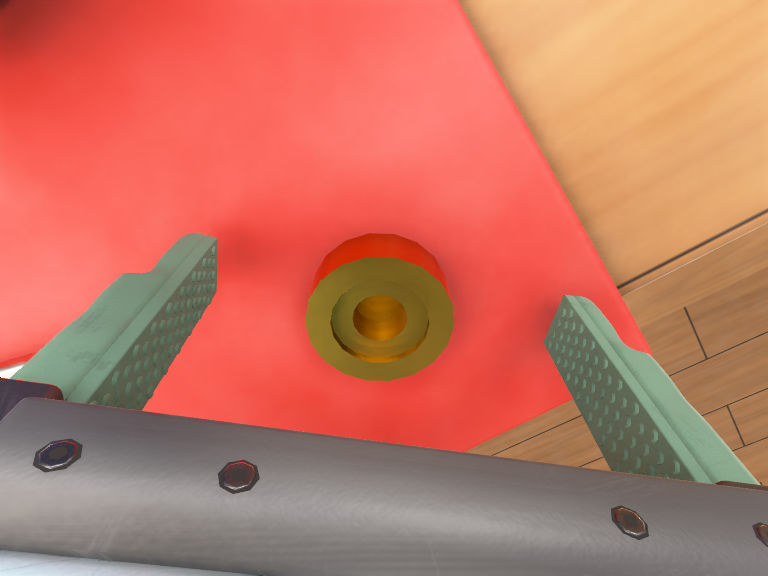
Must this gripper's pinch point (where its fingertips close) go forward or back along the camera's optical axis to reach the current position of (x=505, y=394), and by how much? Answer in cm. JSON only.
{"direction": "forward", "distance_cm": 3.7}

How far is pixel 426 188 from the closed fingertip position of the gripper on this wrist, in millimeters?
35

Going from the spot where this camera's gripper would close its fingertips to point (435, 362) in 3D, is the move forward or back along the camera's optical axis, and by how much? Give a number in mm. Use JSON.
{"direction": "forward", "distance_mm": 28}

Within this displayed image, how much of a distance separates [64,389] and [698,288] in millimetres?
1208

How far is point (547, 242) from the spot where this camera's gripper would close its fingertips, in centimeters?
5.5

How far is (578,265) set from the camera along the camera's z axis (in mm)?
161

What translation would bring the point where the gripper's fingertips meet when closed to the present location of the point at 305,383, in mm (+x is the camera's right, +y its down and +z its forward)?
(-33, 36, 33)

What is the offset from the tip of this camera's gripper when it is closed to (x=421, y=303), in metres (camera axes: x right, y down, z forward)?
(0.010, 0.003, -0.002)

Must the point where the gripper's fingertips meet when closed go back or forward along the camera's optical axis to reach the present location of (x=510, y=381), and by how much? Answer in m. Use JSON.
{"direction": "forward", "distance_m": 0.033}

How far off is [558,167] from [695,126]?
4.3 cm

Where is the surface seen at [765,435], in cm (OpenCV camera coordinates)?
(102.1, 39.5, 125.3)

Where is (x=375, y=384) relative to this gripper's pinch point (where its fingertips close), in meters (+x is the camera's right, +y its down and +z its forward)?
(-0.006, 0.037, 0.033)

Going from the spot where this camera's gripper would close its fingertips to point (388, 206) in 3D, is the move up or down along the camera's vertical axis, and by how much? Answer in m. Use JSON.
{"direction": "up", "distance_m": 0.028}

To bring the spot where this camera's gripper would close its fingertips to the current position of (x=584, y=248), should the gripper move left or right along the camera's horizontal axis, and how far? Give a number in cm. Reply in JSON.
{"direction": "right", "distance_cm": 6.5}

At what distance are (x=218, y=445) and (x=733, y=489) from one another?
7.5cm

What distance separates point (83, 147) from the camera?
14.0 centimetres

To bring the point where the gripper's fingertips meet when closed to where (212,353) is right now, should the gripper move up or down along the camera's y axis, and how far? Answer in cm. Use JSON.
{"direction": "down", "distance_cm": 2.3}

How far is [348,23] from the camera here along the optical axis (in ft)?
0.41

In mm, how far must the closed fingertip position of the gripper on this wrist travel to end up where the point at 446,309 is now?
19

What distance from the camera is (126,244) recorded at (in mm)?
156
